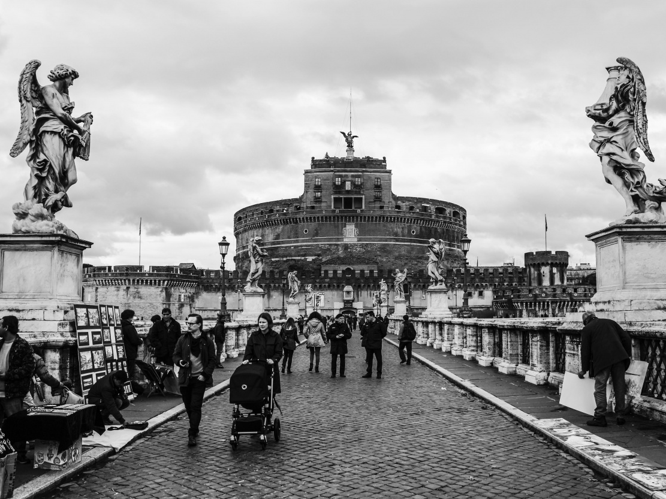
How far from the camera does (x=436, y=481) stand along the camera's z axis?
5581 millimetres

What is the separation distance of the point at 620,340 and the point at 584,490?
8.92ft

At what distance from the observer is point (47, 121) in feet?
27.7

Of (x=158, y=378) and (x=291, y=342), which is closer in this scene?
(x=158, y=378)

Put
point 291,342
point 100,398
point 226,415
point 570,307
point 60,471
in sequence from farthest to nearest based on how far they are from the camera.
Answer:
point 570,307, point 291,342, point 226,415, point 100,398, point 60,471

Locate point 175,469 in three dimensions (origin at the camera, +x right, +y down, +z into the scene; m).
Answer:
(-1.50, 2.11, 6.01)

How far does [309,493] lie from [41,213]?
5.20 m

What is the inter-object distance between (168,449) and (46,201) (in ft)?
12.2

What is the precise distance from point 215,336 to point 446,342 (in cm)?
951

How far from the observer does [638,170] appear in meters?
8.80

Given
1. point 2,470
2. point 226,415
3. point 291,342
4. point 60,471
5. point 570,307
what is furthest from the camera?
point 570,307

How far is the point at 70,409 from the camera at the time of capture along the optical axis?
231 inches

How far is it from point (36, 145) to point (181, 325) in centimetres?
758

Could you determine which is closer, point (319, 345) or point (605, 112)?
point (605, 112)

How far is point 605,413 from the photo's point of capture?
7.37 meters

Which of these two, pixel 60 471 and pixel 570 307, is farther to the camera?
pixel 570 307

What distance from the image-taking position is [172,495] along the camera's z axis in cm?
524

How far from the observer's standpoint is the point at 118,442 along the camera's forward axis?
272 inches

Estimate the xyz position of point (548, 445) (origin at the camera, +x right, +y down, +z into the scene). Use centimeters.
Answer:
(235, 214, 691)

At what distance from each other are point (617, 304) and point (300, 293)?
67.4 meters

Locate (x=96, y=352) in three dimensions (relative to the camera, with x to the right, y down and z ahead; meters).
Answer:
(-3.38, 1.47, 8.96)

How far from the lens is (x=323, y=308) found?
76.7 m

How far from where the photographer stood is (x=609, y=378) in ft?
26.1
